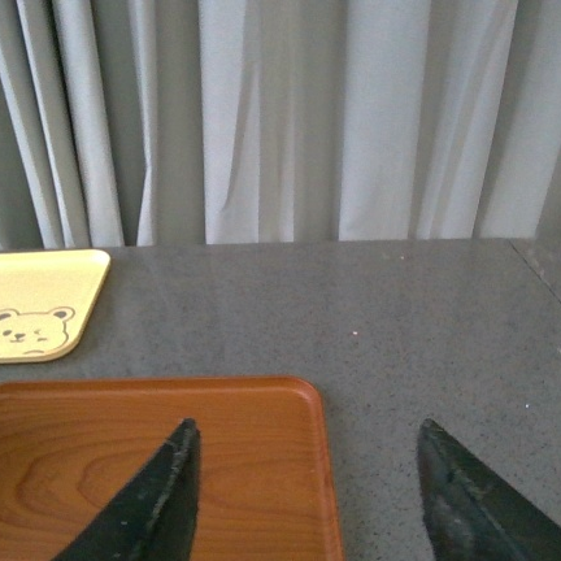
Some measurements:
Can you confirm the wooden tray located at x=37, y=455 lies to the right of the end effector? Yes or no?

No.

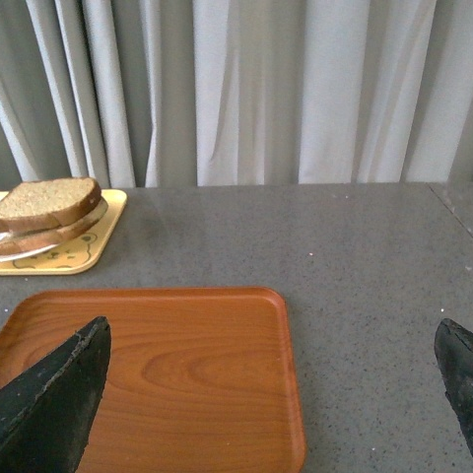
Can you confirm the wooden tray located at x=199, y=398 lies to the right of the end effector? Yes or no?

No.

